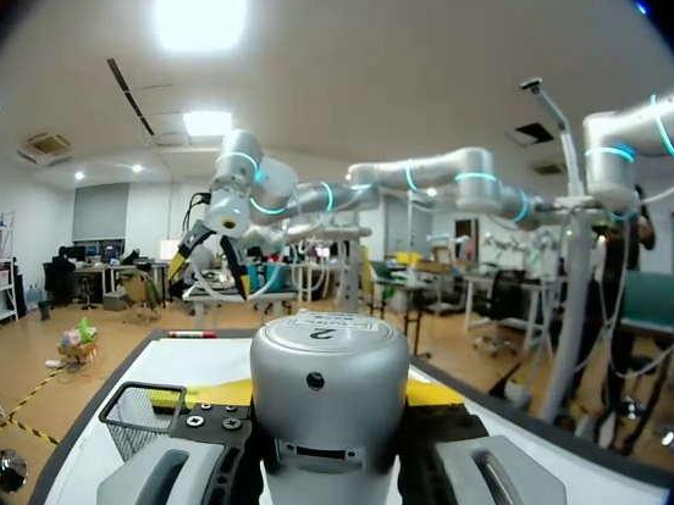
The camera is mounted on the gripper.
The estimated distance from the grey cylinder near 329,384 to the surface at 408,105 is 3.02m.
Relative to the camera, the grey cylinder near 329,384 sits at a depth of 0.06m.
The surface at 408,105 has a depth from the camera of 2.45m.
By my estimate, the surface at 150,376 is 0.35m from the camera.
The surface at 289,121 appears at a camera distance of 2.94m.
